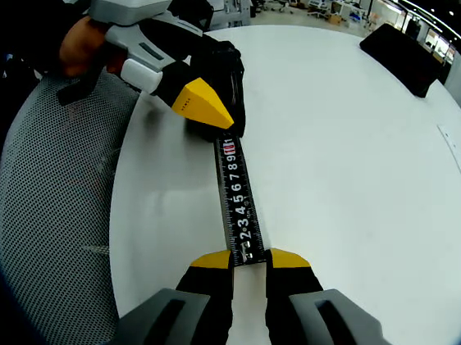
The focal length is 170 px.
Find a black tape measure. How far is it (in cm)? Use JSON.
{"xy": [240, 217], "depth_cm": 11.5}
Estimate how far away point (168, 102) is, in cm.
12.2
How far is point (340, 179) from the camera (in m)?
0.145
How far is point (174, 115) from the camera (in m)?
0.191
